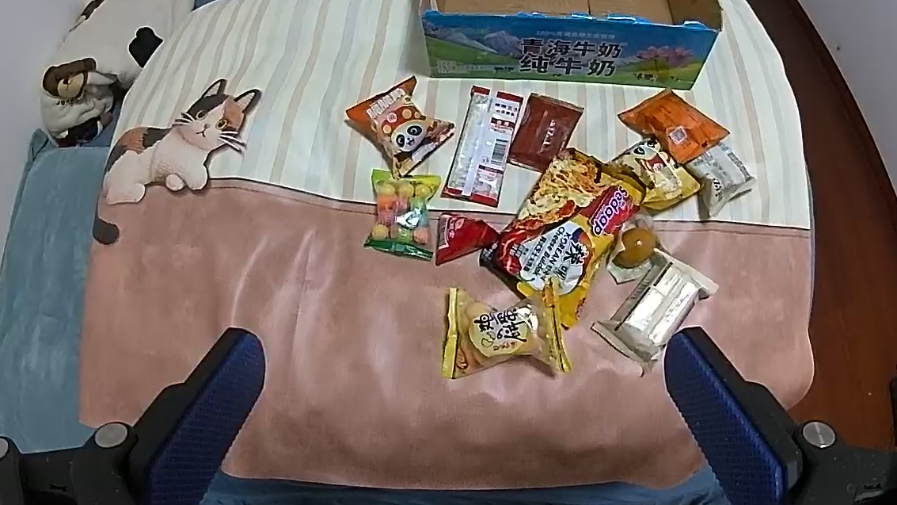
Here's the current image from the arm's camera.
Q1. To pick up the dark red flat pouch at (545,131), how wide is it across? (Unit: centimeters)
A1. 5.9 centimeters

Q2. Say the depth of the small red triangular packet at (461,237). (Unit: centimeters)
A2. 49.0 centimeters

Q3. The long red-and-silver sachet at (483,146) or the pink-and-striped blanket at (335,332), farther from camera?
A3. The long red-and-silver sachet

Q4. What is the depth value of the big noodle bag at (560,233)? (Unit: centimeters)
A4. 47.3 centimeters

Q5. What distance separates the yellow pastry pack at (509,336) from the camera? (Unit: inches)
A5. 16.6 inches

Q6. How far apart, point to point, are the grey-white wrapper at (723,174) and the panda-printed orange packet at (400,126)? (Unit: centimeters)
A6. 35.7 centimeters

